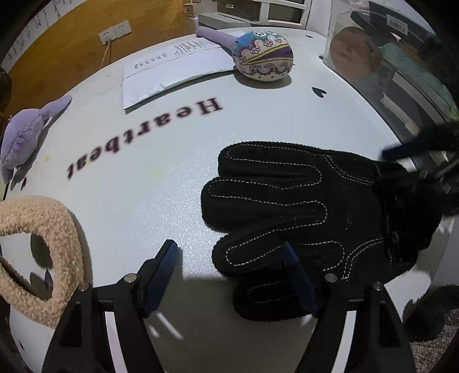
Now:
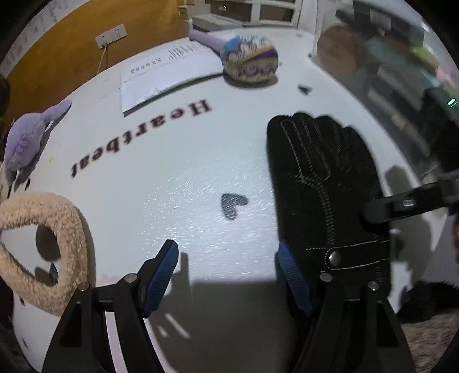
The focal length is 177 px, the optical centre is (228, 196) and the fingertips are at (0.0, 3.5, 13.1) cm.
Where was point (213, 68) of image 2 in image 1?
[222, 65]
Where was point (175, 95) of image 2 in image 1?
[181, 91]
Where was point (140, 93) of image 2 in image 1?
[144, 90]
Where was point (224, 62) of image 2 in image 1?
[236, 58]
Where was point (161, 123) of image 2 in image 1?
[166, 122]
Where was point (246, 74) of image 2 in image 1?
[259, 72]
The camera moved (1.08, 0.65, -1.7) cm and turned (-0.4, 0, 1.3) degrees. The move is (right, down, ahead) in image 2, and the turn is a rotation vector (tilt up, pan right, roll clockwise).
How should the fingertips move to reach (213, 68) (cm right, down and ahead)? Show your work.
Match in image 1: (222, 65)
Lens distortion: too large to triangulate
Depth by eye ≈ 21.9 cm
Right of the camera ≈ -2.3 cm
Down from the camera ≈ -19.9 cm
From the fingertips = (right, down, depth) - fingertips = (-2.3, -19.9, 21.9) - (0.0, 3.5, 13.1) = (-2.3, -23.4, 8.8) cm
Between the fingers? no
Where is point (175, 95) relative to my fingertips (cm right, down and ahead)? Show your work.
Match in image 1: (181, 91)
Lens distortion: too large to triangulate
Depth by eye ≈ 20.6 cm
Right of the camera ≈ -7.3 cm
Down from the camera ≈ -14.0 cm
From the fingertips = (right, down, depth) - fingertips = (-7.3, -14.0, 20.6) - (0.0, 3.5, 13.1) = (-7.3, -17.5, 7.5) cm
Between the fingers? no
